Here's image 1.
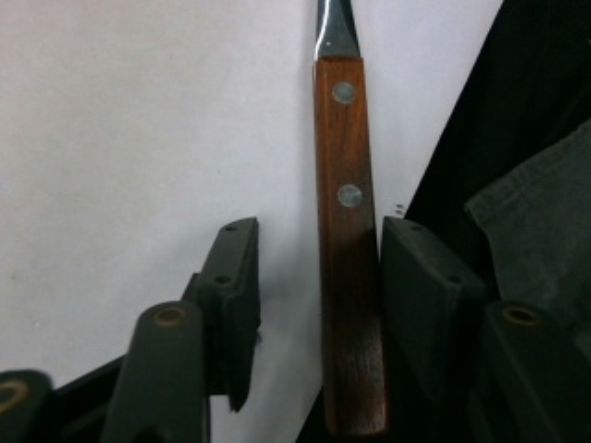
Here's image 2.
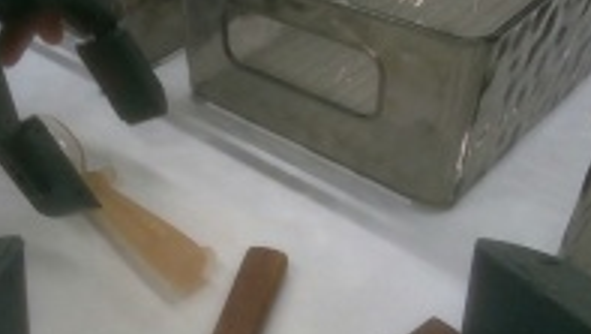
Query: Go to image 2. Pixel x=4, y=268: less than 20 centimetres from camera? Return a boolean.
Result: True
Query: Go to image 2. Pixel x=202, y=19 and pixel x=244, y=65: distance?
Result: Straight line: 3 centimetres.
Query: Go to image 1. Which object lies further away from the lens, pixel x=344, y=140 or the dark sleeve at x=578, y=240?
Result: The dark sleeve at x=578, y=240, I'd say.
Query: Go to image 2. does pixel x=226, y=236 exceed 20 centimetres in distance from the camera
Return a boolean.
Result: True
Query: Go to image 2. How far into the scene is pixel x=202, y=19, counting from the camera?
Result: Looks like 31 centimetres.
